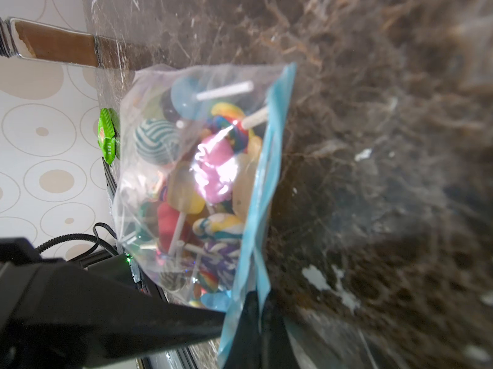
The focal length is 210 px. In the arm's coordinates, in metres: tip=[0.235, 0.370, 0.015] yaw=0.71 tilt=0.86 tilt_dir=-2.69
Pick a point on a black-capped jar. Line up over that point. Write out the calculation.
Black-capped jar: pixel (44, 43)
Where the gripper would land: (268, 296)
Offset right in the picture ≈ -0.353 m
Offset up in the picture ≈ 0.163 m
Picture right, in the arm's axes = (cos(yaw), sin(yaw)) = (cos(0.71), sin(0.71)) = (0.758, 0.652)
Picture up, in the arm's axes = (-sin(yaw), cos(yaw)) = (-0.652, 0.758)
Move = offset right × picture right + offset up × picture up = -0.353 × (0.758, 0.652) + 0.163 × (-0.652, 0.758) = (-0.374, -0.107) m
Goal = tip + move = (0.235, 0.370) + (-0.374, -0.107) = (-0.139, 0.263) m
Distance to move = √((-0.374)² + (-0.107)²) = 0.389 m
Lined up before moving (within 0.02 m)? 0.389 ≥ 0.02, so no
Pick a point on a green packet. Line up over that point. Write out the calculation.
Green packet: pixel (108, 136)
Where the gripper would land: (268, 296)
Offset right in the picture ≈ -0.341 m
Offset up in the picture ≈ 0.052 m
Picture right, in the arm's axes = (cos(yaw), sin(yaw)) = (cos(0.71), sin(0.71)) = (0.758, 0.652)
Picture up, in the arm's axes = (-sin(yaw), cos(yaw)) = (-0.652, 0.758)
Move = offset right × picture right + offset up × picture up = -0.341 × (0.758, 0.652) + 0.052 × (-0.652, 0.758) = (-0.292, -0.183) m
Goal = tip + move = (0.235, 0.370) + (-0.292, -0.183) = (-0.057, 0.187) m
Distance to move = √((-0.292)² + (-0.183)²) = 0.345 m
Lined up before moving (within 0.02 m)? 0.345 ≥ 0.02, so no
